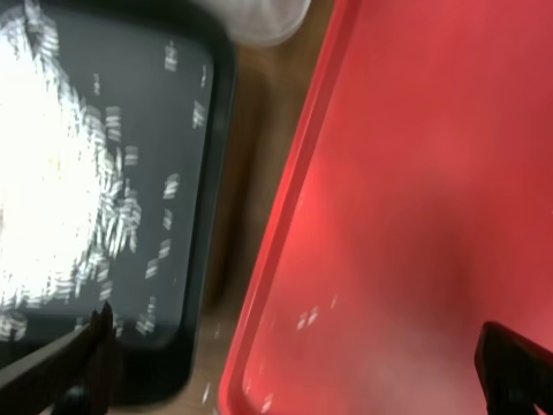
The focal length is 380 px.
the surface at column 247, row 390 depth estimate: 22.8 cm
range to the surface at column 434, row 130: 20.6 cm
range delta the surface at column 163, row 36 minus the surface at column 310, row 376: -5.7 cm
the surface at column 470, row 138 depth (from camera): 21.0 cm
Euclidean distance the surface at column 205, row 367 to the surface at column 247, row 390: 3.0 cm
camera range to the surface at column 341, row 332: 22.9 cm
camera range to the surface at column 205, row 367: 22.4 cm
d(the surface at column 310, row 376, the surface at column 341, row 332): 3.5 cm
